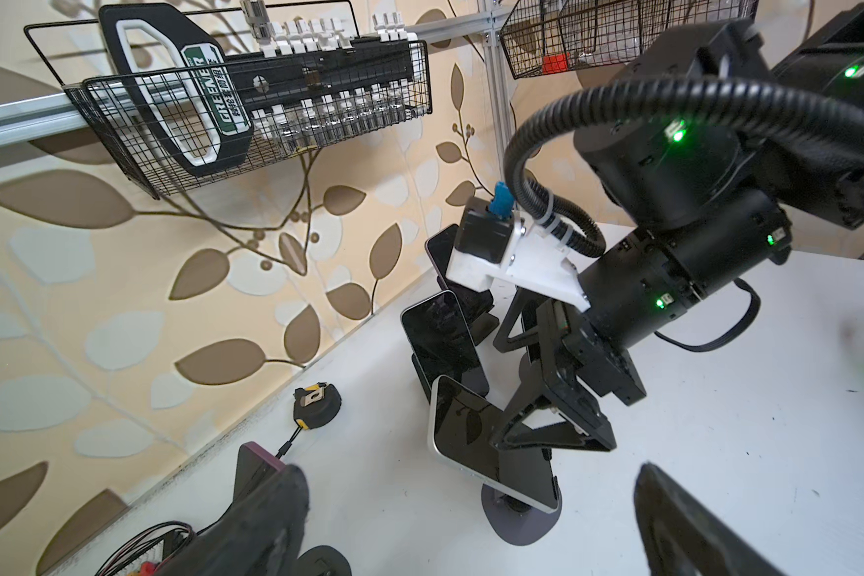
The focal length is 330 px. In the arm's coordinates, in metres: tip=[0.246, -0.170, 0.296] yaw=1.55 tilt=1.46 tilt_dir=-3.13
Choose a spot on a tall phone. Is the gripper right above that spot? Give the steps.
Tall phone: at (464, 417)
Where the gripper would land: below the picture
Gap right in the picture ≈ -0.034 m
Gap up in the picture ≈ 0.129 m
Picture right, in the arm's axes = (cos(yaw), sin(yaw)) = (cos(1.55), sin(1.55)) = (0.021, 1.000)
Picture up, in the arm's axes = (-sin(yaw), cos(yaw)) = (-1.000, 0.021)
Move = gap right × picture right + gap up × picture up = -0.034 × (0.021, 1.000) + 0.129 × (-1.000, 0.021) = (-0.130, -0.031) m
Target = tip + move = (0.246, -0.170) + (-0.130, -0.031) = (0.116, -0.201) m
Length of the move = √((-0.130)² + (-0.031)²) = 0.134 m
Lined up (within 0.02 m)? 0.134 ≥ 0.02, so no
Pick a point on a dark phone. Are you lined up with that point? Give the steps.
Dark phone: at (431, 321)
Where the gripper would land: below the picture
Gap right in the picture ≈ -0.074 m
Gap up in the picture ≈ 0.263 m
Picture right, in the arm's axes = (cos(yaw), sin(yaw)) = (cos(1.55), sin(1.55)) = (0.021, 1.000)
Picture up, in the arm's axes = (-sin(yaw), cos(yaw)) = (-1.000, 0.021)
Move = gap right × picture right + gap up × picture up = -0.074 × (0.021, 1.000) + 0.263 × (-1.000, 0.021) = (-0.265, -0.068) m
Target = tip + move = (0.246, -0.170) + (-0.265, -0.068) = (-0.019, -0.238) m
Length of the move = √((-0.265)² + (-0.068)²) = 0.274 m
Lined up (within 0.02 m)? 0.274 ≥ 0.02, so no
